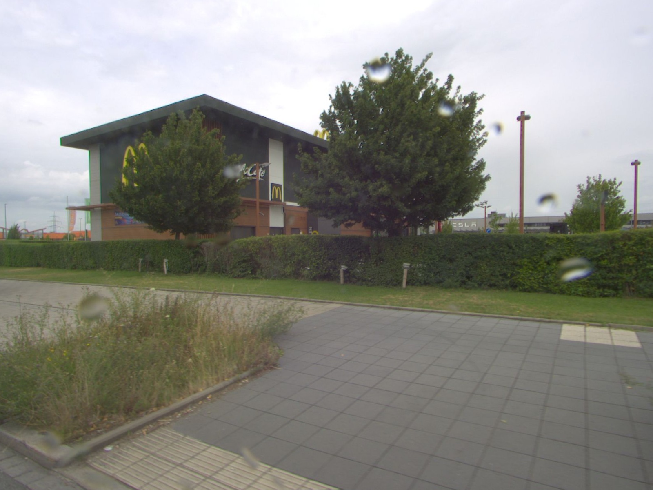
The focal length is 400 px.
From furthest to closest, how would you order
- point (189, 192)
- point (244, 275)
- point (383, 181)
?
point (189, 192)
point (244, 275)
point (383, 181)

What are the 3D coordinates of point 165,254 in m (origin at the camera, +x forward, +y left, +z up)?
(16.85, 6.76, -0.38)

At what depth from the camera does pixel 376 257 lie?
11.3 m

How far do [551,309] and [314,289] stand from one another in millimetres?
5366

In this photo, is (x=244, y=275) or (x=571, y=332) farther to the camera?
(x=244, y=275)

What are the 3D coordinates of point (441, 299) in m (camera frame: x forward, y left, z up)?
(8.51, -2.45, -1.11)

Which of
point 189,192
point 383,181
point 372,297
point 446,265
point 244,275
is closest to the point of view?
point 372,297

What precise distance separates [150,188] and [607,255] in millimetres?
15085

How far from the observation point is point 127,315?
239 inches

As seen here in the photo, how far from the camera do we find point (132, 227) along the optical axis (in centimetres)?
2875

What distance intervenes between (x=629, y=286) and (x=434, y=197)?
4.62 metres

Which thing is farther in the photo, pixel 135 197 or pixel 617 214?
pixel 617 214

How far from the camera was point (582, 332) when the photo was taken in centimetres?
568

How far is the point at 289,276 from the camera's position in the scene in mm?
13542

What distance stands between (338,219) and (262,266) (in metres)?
5.12

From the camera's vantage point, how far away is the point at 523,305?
24.9 ft

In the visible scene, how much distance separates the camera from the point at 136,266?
18.3 meters

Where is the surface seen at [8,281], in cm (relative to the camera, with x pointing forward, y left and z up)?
(1530, 1208, -133)

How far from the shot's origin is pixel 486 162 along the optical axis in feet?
39.3

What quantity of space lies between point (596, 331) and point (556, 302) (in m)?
2.38

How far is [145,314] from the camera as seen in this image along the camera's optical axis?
5948 mm

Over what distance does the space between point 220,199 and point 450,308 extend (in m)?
12.4

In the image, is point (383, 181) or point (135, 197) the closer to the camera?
point (383, 181)
